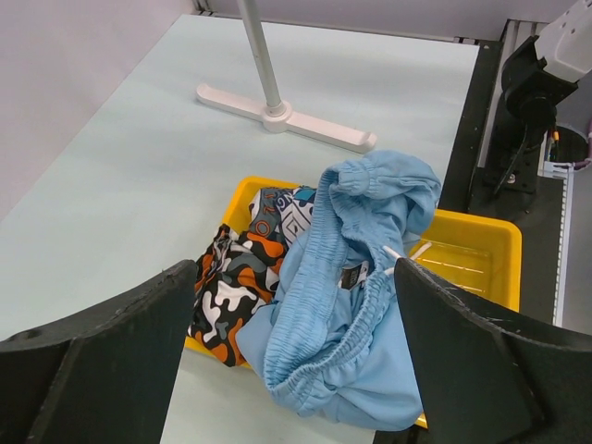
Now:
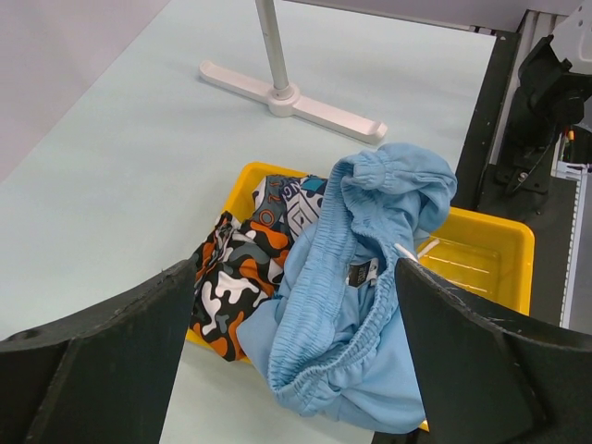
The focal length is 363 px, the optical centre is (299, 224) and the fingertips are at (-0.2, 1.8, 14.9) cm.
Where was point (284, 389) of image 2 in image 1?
[279, 386]
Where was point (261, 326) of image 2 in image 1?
[258, 331]
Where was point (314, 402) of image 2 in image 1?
[311, 401]
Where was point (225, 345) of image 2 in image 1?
[225, 351]
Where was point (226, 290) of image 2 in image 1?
[225, 299]
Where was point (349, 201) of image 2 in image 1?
[337, 207]
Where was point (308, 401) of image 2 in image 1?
[304, 400]
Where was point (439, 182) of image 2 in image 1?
[423, 186]
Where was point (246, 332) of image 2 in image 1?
[244, 337]
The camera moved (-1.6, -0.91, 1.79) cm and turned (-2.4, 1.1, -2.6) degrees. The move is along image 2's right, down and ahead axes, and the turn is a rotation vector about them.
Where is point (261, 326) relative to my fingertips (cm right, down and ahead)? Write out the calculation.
Match in image 1: (258, 331)
Lens distortion: small
Without the rotation = (258, 331) rotated by (2.4, -1.1, 2.6) degrees = (247, 313)
Disparity in x = 247 - 261 = -14 px
Pixels from centre = 247 - 299 = -52 px
Depth = (focal length * move right - pixels from centre * move ahead) / disparity = (363 * (-1.6) - (-52) * 1.79) / (-14) = (-580.8 - (-93.08)) / (-14) = -487.72 / (-14) = 34.8 cm
Right of the camera = (x - centre x) * depth / focal length = (261 - 299) * 34.8 / 363 = -3.6 cm
Down from the camera = (y - centre y) * depth / focal length = (326 - 224) * 34.8 / 363 = 9.8 cm
From the fingertips = (right, down, depth) - fingertips = (-3.6, 9.8, 34.8) - (-0.2, 1.8, 14.9) = (-3.4, 8.0, 19.9) cm
Is that point where the fingertips would close? no
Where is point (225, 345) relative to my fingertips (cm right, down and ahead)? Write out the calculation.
Match in image 1: (225, 351)
Lens distortion: small
Without the rotation = (225, 351) rotated by (2.4, -1.1, 2.6) degrees = (213, 331)
Disparity in y = 331 - 345 = -14 px
Pixels from centre = 331 - 224 = 107 px
Depth = (focal length * move down - pixels from centre * move ahead) / disparity = (363 * (-0.91) - 107 * 1.79) / (-14) = (-330.33 - 191.53) / (-14) = -521.86 / (-14) = 37.3 cm
Right of the camera = (x - centre x) * depth / focal length = (225 - 299) * 37.3 / 363 = -7.6 cm
Down from the camera = (y - centre y) * depth / focal length = (345 - 224) * 37.3 / 363 = 12.4 cm
From the fingertips = (right, down, depth) - fingertips = (-7.6, 12.4, 37.3) - (-0.2, 1.8, 14.9) = (-7.4, 10.6, 22.4) cm
Is that point where the fingertips would close? no
